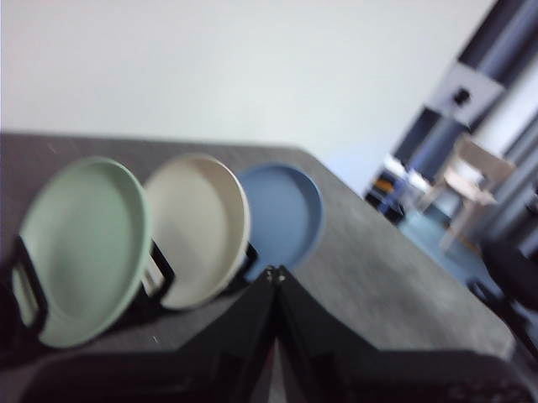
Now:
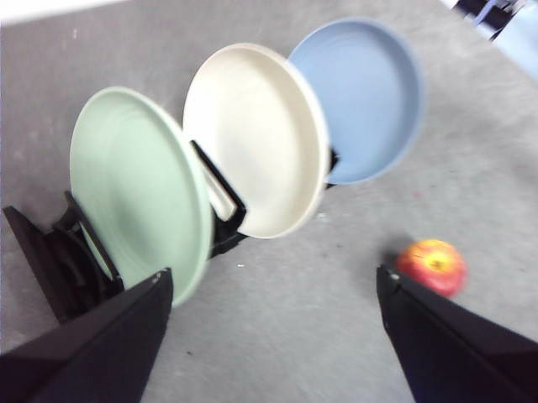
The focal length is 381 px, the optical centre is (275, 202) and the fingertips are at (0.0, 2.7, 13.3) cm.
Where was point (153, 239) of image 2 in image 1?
[81, 292]
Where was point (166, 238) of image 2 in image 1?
[94, 291]
